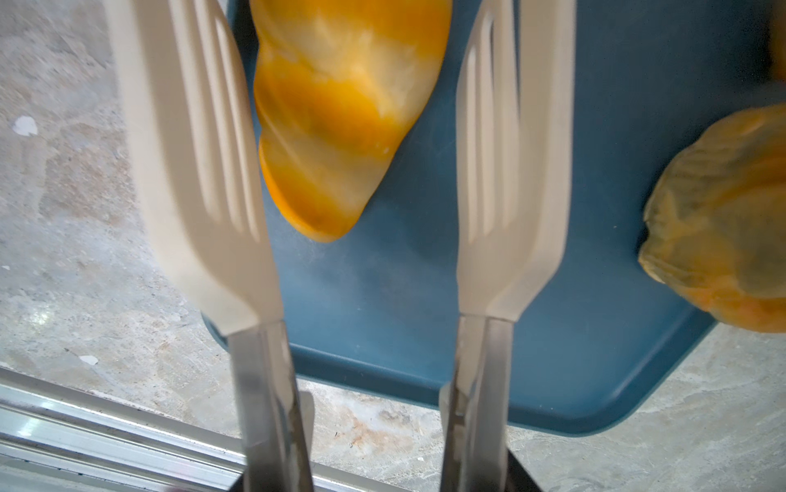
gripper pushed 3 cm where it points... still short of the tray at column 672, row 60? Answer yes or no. yes
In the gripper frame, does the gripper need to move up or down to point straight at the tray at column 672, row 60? up
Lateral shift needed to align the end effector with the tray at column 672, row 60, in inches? 4.7 in right
